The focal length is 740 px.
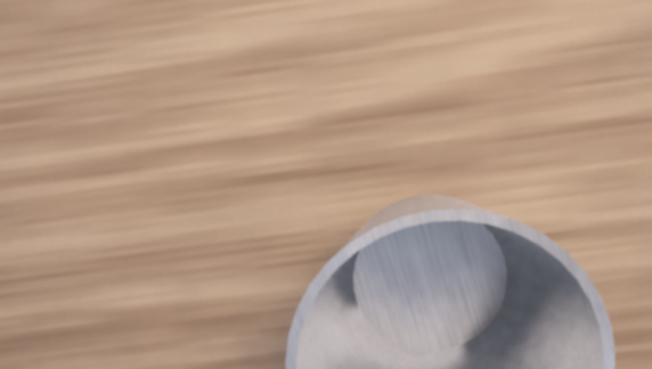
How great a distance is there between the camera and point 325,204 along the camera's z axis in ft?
0.887

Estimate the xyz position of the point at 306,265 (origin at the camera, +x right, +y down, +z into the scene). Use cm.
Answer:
(-0.7, 3.0, 27.6)

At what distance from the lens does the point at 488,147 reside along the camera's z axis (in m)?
0.262

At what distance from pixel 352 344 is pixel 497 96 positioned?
0.100m

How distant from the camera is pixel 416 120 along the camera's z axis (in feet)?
0.859

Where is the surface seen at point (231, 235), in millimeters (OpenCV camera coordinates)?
(-34, 19, 275)

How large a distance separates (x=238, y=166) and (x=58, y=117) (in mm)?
66

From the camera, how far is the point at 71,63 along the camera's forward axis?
26.6 cm

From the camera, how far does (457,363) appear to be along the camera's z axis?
10.42 inches

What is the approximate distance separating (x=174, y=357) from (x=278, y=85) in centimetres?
11.1

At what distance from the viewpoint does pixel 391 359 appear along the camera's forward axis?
0.871 ft

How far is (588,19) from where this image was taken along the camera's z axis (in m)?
0.251

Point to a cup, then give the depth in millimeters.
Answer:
(449, 337), 274 millimeters

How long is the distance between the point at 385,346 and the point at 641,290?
97mm

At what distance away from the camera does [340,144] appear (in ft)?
0.871
